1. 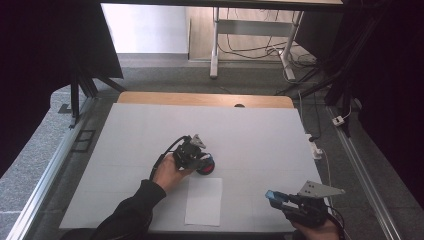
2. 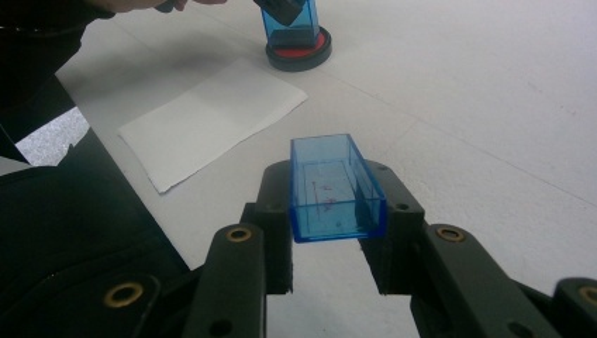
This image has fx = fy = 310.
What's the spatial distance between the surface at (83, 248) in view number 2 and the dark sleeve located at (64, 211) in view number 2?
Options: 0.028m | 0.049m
0.049m
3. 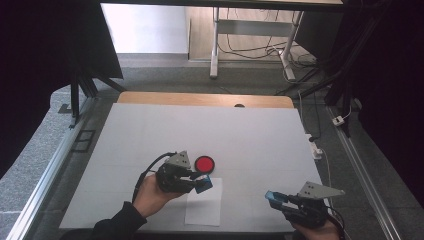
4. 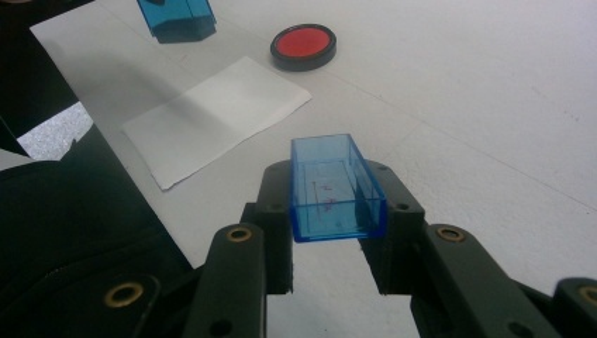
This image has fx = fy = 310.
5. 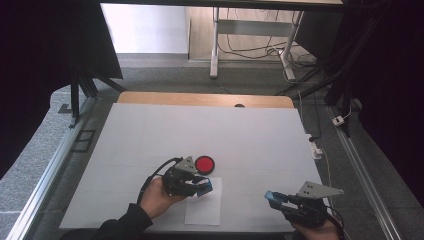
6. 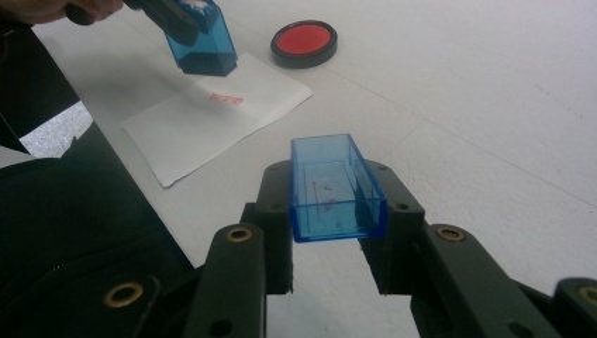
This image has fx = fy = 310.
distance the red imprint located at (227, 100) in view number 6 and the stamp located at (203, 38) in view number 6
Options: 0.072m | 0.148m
0.072m
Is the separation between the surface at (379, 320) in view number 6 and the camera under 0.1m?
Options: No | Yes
No
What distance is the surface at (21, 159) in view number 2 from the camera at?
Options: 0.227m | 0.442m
0.442m
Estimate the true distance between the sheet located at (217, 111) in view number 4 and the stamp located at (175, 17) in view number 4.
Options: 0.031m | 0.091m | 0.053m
0.091m
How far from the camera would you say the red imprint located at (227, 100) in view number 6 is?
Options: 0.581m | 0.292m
0.292m
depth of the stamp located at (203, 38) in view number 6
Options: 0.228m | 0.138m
0.228m
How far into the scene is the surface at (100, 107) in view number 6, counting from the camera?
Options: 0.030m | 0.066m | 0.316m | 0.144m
0.316m
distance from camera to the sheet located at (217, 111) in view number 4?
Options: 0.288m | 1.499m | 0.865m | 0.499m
0.288m
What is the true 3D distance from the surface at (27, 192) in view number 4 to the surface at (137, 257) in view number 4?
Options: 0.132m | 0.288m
0.132m
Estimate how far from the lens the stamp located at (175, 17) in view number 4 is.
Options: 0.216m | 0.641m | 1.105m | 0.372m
0.216m
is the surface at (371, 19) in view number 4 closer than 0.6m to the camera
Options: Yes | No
Yes
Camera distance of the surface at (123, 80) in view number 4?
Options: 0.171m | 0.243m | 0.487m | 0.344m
0.344m
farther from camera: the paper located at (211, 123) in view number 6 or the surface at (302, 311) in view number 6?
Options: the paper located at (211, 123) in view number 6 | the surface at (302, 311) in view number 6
the paper located at (211, 123) in view number 6
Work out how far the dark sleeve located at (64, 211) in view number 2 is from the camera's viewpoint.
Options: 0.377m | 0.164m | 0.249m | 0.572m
0.249m
